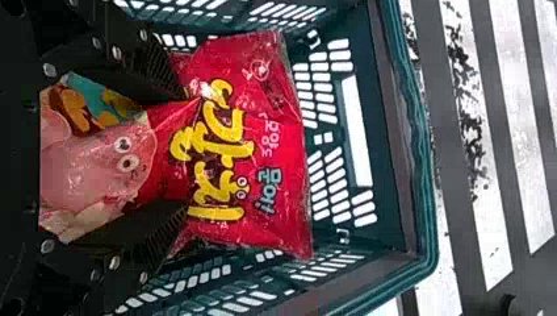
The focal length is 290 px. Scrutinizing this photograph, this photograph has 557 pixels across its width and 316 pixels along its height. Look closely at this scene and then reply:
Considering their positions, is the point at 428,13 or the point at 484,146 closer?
the point at 428,13

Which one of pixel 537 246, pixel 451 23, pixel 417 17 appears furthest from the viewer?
pixel 537 246

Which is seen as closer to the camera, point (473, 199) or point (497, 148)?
point (473, 199)

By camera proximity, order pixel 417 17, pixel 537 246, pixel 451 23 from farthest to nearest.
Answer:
pixel 537 246 → pixel 451 23 → pixel 417 17

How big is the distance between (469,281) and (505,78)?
5.352 ft

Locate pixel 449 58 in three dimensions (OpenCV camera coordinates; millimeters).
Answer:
(1150, -658, 1897)

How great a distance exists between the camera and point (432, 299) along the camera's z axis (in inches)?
63.65

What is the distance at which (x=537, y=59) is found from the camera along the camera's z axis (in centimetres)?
266.2

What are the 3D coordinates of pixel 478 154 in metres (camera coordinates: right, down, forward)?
(1.410, -0.014, 1.990)

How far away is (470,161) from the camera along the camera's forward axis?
1932mm

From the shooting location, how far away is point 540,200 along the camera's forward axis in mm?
2455

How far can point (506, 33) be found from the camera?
236.3 centimetres

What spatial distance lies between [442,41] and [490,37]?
715 mm

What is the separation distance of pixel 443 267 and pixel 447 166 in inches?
24.25

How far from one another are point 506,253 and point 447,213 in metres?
0.81

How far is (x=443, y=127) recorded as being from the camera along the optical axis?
1797 millimetres

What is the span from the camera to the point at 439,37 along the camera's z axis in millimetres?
1857

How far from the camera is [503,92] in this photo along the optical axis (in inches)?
89.06

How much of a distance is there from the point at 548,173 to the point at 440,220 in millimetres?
1725

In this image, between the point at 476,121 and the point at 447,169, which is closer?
the point at 447,169

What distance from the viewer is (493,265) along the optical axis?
6.495ft

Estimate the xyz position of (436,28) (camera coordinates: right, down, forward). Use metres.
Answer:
(1.034, -0.839, 1.847)

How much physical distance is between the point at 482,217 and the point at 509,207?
406 mm
